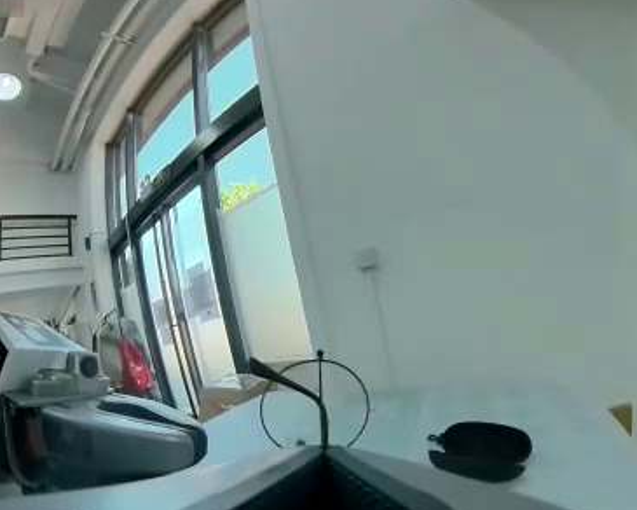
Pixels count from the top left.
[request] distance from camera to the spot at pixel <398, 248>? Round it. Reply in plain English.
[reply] It's roughly 1.0 m from the lens.
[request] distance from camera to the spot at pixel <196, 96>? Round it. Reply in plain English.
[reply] It's roughly 2.4 m from the lens.
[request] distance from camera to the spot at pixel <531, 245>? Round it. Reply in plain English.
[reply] It's roughly 0.8 m from the lens.
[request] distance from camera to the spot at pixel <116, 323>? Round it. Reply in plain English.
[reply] It's roughly 2.5 m from the lens.
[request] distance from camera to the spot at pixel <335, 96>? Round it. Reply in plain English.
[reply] It's roughly 1.2 m from the lens.
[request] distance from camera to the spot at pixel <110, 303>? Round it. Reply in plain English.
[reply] It's roughly 3.3 m from the lens.
